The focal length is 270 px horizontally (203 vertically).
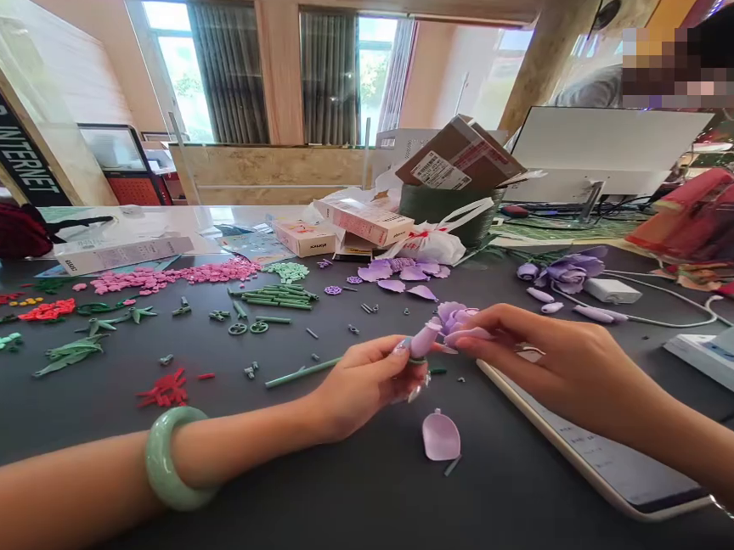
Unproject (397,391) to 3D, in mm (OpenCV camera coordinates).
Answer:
(26, 139, 240)

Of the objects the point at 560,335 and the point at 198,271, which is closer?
the point at 560,335

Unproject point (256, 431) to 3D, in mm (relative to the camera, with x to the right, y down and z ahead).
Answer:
(-74, 139, 166)

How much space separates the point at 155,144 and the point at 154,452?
519.0 centimetres

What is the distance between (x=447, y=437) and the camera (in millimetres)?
221

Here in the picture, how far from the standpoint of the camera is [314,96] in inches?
84.54

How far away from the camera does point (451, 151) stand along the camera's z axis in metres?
0.620

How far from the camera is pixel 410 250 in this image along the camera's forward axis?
0.587 m

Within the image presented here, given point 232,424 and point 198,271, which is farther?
point 198,271

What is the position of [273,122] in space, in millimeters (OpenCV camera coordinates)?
(-759, -1627, 2104)

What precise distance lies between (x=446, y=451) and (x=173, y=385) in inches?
10.24

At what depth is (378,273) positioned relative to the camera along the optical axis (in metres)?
0.504

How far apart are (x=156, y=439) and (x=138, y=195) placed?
170.88 inches

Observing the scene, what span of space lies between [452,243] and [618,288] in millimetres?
278

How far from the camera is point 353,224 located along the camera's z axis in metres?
0.571

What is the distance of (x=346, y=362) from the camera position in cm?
21.5

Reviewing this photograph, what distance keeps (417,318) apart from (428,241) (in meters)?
0.274

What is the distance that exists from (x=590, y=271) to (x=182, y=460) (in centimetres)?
63.8

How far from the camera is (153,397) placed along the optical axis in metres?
0.225

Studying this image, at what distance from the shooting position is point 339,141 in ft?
7.809
